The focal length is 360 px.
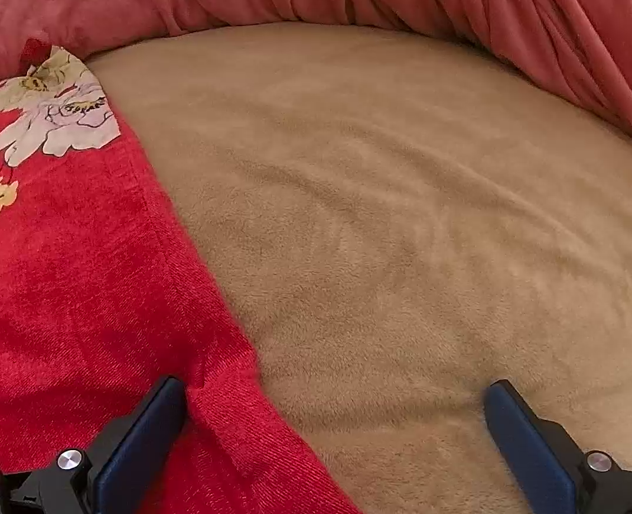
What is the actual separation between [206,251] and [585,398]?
0.122 metres

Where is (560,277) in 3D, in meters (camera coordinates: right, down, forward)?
(0.088, 0.006, 0.110)

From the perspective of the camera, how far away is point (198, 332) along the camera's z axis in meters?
0.084

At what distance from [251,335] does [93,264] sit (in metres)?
0.052

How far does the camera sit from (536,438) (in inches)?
2.43

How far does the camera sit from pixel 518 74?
0.872ft

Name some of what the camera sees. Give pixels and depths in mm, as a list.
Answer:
- tan fleece blanket [428,248]: 114 mm
- pants [43,308]: 80 mm

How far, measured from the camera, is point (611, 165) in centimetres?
17.4

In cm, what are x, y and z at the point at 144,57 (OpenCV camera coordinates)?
(-14.8, -17.2, 25.2)

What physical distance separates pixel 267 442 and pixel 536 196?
0.147m

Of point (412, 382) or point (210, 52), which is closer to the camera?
point (412, 382)

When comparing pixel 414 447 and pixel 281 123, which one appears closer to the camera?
pixel 414 447

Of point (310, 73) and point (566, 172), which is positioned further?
point (310, 73)

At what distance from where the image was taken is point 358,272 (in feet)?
0.346

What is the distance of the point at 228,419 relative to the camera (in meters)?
0.070

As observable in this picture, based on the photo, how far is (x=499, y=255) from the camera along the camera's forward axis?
0.375ft

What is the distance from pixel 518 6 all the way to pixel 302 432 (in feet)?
1.092

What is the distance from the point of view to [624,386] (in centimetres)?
8.0
